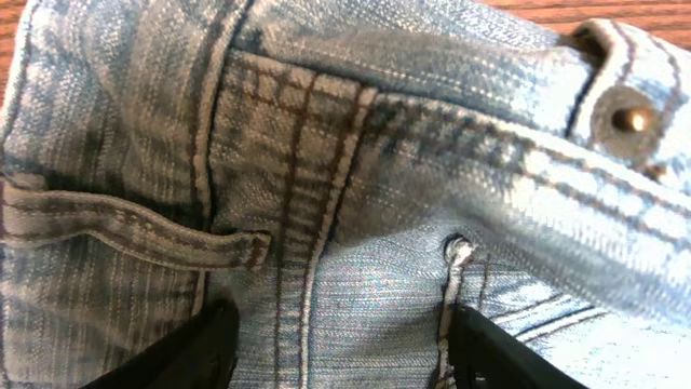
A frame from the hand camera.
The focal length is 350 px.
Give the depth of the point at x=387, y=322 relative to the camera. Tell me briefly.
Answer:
The depth is 3.8 inches.
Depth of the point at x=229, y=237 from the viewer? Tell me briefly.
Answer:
Approximately 3.5 inches.
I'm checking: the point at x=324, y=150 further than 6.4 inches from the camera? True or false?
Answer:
false
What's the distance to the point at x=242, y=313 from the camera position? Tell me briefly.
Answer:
Approximately 3.7 inches.
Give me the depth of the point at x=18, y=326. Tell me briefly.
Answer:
Looks like 3.4 inches.
